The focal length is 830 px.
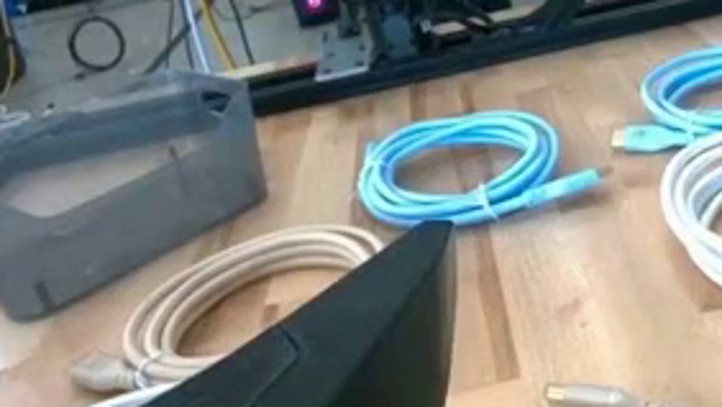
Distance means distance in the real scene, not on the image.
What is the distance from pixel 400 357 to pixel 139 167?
517 millimetres

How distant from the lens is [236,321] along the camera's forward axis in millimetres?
437

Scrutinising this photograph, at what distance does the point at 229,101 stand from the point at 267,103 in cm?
13.9

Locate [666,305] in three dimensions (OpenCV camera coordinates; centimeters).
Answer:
(13.1, 4.5, 34.3)

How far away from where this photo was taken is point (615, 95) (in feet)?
1.703

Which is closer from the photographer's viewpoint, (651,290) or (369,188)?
(651,290)

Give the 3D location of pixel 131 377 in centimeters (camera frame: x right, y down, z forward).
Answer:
(-10.2, 7.9, 42.1)

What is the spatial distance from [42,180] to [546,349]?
0.343 m

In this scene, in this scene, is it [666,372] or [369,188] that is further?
[369,188]

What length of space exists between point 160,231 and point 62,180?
7.3cm

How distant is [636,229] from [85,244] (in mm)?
313

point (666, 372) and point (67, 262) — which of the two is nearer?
point (666, 372)

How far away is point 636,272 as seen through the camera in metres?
0.367

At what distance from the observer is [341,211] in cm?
49.6

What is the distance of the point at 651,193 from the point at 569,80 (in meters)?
0.165

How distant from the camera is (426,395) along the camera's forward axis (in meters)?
0.092

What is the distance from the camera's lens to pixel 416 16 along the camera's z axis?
2.429 ft

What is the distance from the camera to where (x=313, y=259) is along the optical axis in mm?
462

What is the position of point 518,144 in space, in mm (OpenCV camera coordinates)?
(96, -36, 498)

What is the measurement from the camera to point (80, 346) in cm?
46.3

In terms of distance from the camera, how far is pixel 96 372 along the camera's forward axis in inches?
17.08
